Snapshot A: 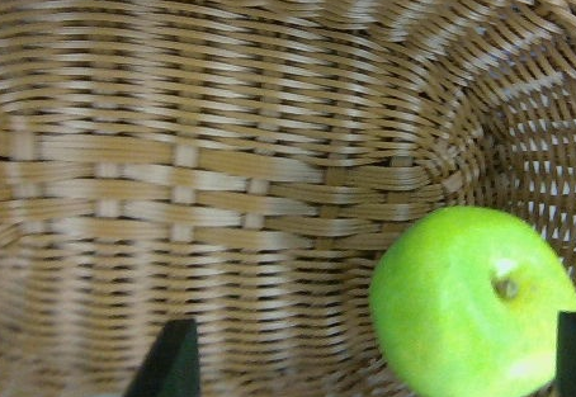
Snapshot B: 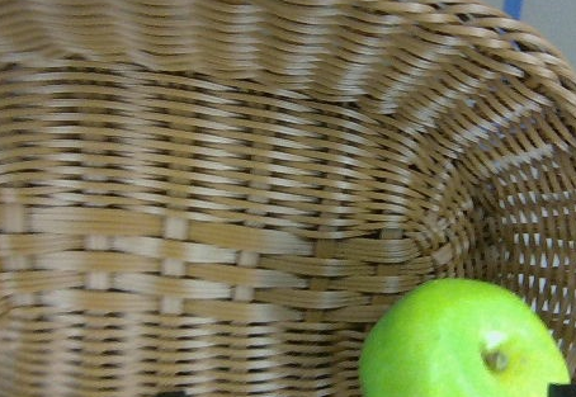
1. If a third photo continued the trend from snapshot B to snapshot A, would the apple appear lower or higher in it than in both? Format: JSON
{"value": "higher"}
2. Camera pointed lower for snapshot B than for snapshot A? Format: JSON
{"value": "no"}
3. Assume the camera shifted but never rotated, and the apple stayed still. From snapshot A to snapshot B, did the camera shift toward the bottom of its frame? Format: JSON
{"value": "no"}
